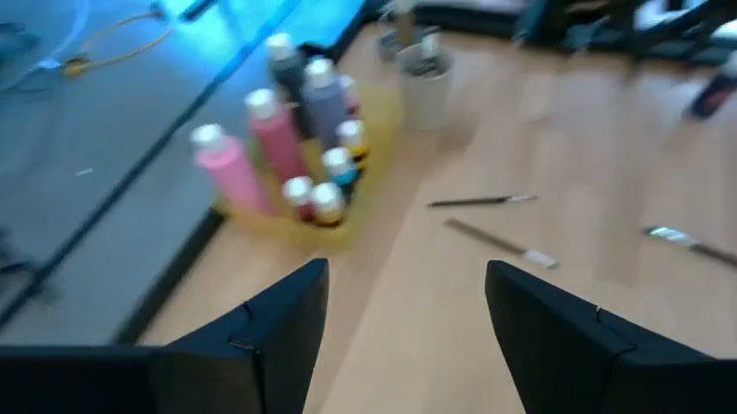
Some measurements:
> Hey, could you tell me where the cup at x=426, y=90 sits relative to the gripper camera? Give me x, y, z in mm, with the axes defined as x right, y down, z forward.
74, -164, 506
